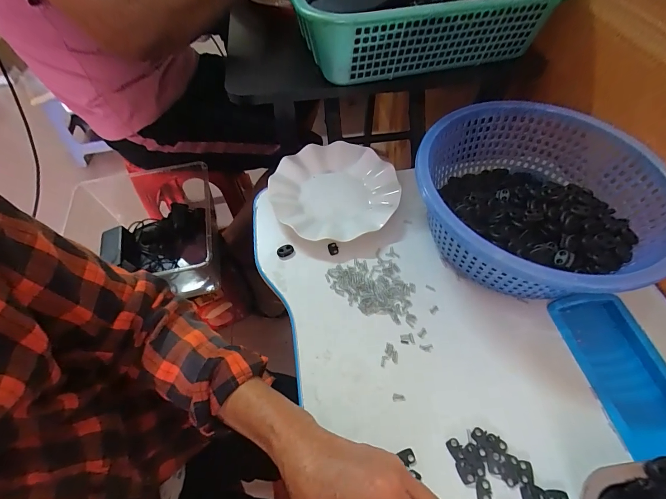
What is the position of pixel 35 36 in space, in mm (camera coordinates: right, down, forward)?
(-500, -358, 550)

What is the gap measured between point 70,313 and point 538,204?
0.496m

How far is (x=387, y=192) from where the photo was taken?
1.570ft

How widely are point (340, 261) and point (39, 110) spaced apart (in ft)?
5.122

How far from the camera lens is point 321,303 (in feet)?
1.273

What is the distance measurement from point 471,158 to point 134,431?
0.551 m

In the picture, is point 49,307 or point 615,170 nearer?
point 49,307

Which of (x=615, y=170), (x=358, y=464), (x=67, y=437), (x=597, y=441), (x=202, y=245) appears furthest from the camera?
(x=202, y=245)

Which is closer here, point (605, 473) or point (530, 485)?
point (605, 473)

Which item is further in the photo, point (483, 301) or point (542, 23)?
point (542, 23)

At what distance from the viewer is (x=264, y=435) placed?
25.5 cm

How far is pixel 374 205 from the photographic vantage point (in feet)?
1.531

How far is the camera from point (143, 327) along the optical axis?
313 millimetres

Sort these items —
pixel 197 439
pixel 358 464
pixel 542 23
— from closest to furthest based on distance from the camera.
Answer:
pixel 358 464 → pixel 197 439 → pixel 542 23

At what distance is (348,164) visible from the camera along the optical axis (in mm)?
517

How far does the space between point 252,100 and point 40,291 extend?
1.175ft

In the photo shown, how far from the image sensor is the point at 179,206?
825 mm

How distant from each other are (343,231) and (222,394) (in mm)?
243

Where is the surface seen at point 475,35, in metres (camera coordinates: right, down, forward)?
(0.203, -0.305, 0.465)

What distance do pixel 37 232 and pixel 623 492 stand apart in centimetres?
47.2

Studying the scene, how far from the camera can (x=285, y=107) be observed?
1.611ft

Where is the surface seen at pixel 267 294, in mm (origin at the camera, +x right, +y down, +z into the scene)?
(-201, 139, 1006)

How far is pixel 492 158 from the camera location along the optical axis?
0.503 meters
